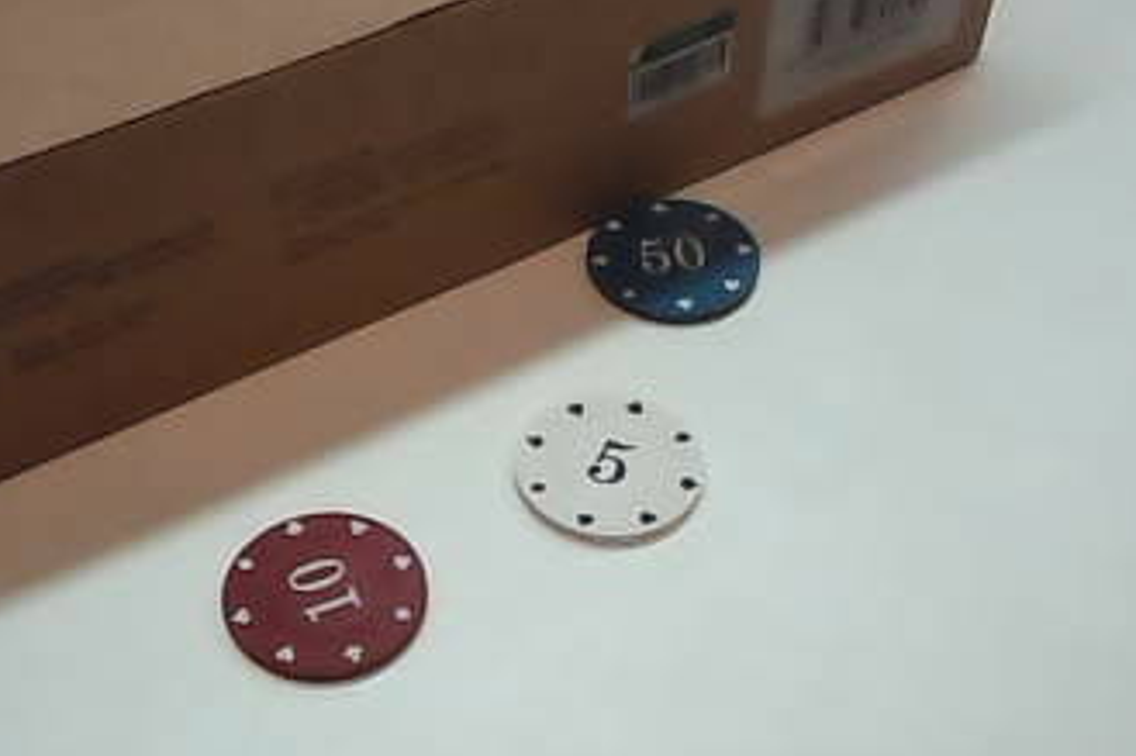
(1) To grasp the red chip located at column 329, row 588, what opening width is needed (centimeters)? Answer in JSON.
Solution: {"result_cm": 4}
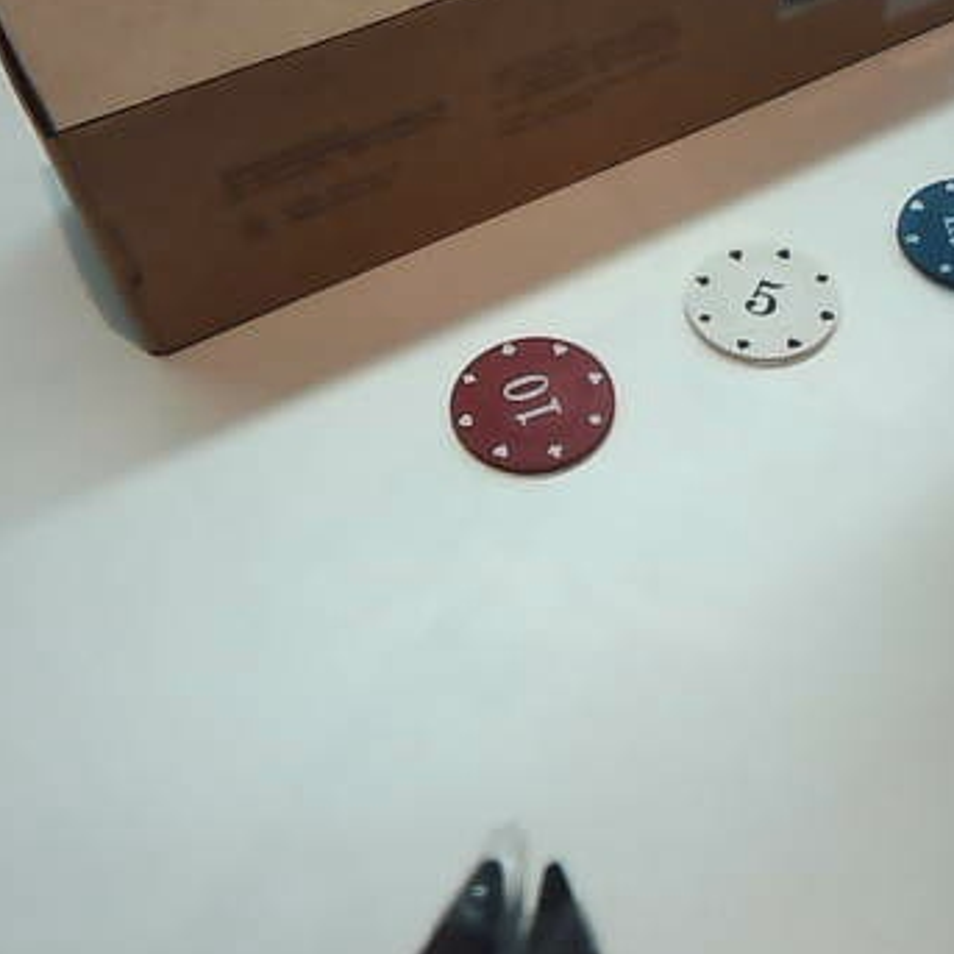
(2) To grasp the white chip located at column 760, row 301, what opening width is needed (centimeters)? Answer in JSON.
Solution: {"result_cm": 4}
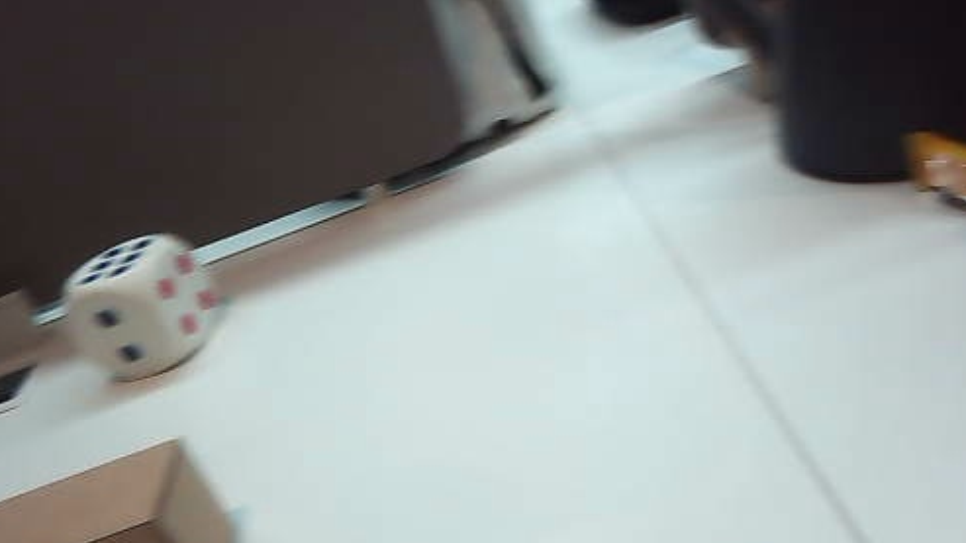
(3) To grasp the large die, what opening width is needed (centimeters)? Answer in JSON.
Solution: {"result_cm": 11}
